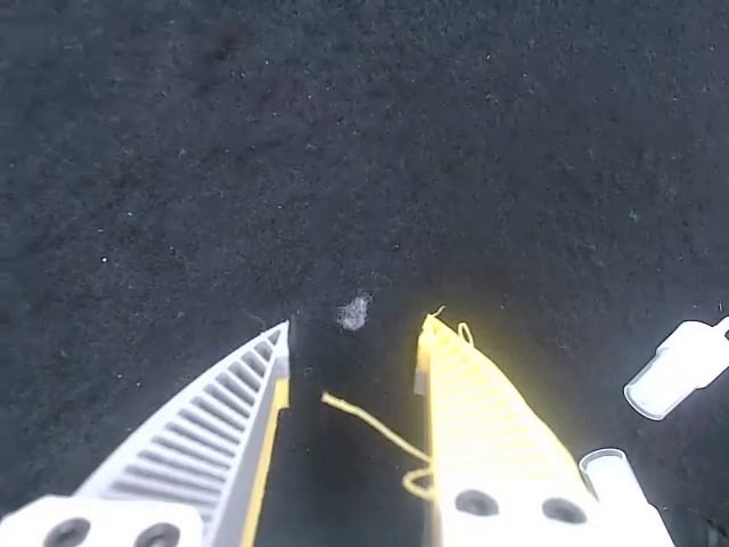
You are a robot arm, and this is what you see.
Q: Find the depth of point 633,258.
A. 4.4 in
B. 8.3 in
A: B. 8.3 in
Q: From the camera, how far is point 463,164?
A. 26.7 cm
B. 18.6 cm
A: B. 18.6 cm
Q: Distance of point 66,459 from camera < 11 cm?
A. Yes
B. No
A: B. No
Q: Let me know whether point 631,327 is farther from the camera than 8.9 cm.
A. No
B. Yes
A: B. Yes
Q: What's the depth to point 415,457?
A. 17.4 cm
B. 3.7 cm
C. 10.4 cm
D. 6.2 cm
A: A. 17.4 cm
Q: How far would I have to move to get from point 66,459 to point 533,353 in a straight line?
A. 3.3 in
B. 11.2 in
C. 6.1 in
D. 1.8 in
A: C. 6.1 in
